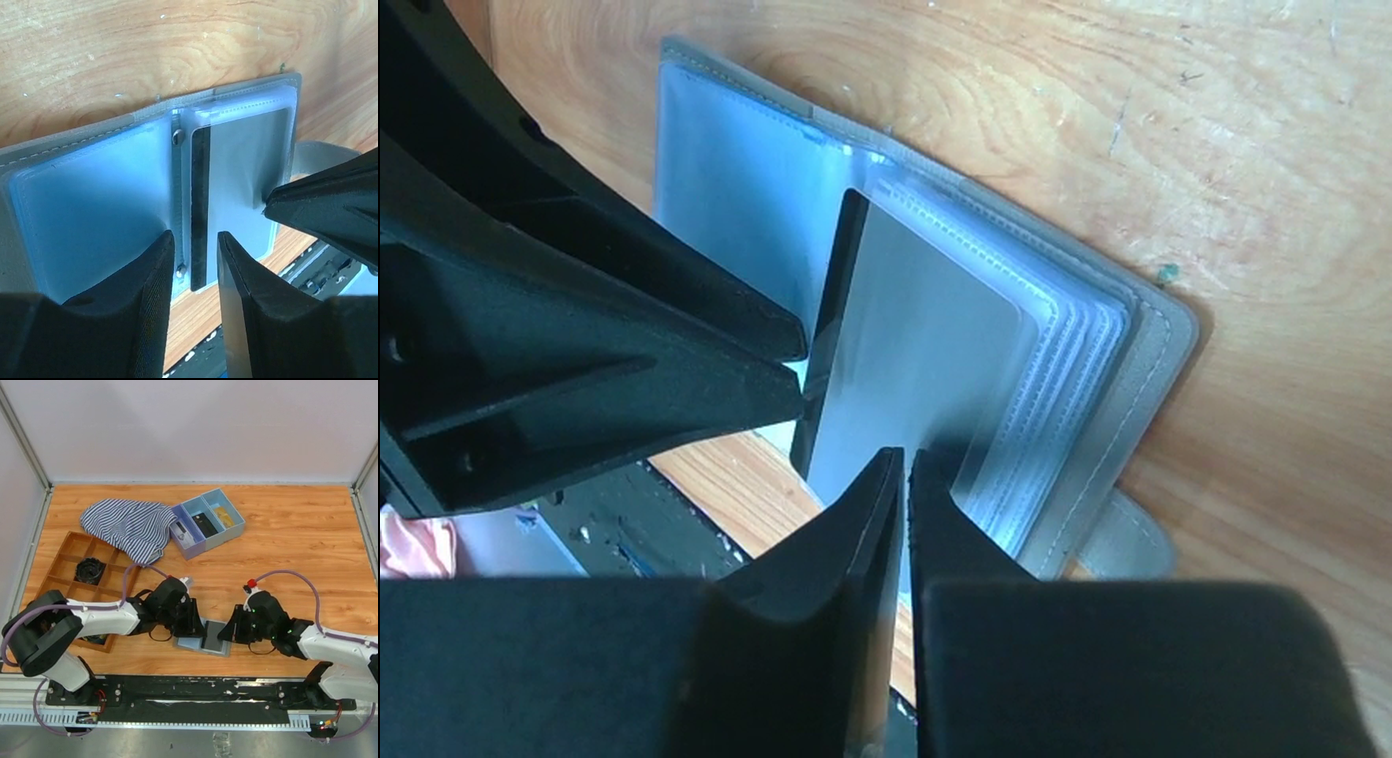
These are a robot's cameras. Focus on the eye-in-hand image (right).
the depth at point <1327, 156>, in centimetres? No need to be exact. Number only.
10
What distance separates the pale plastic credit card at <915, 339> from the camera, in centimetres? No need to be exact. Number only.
15
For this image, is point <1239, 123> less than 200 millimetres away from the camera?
Yes.
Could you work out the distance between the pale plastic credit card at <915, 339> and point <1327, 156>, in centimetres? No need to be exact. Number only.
8
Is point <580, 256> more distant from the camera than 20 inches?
No.
